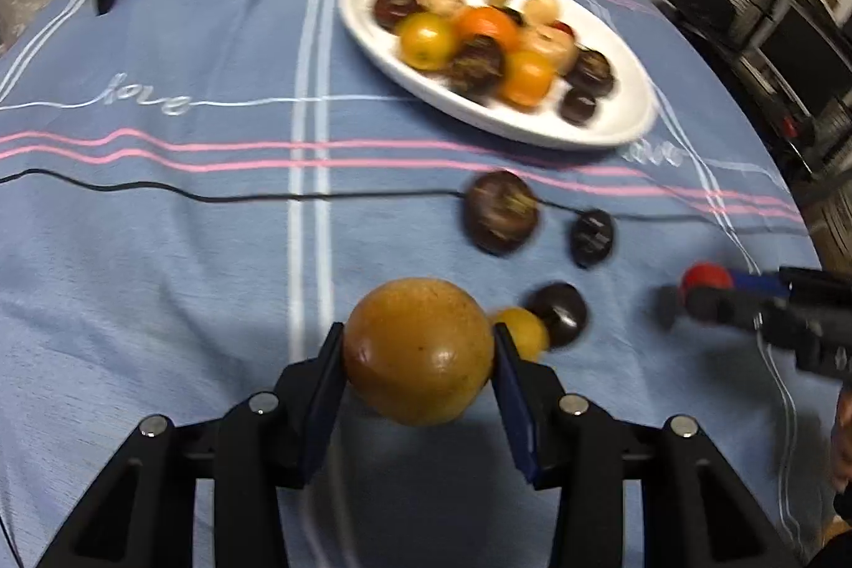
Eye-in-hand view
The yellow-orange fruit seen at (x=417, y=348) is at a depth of 9.6 cm.
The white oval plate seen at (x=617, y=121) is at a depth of 24.7 cm.
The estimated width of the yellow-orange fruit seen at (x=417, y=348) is 4.2 cm.
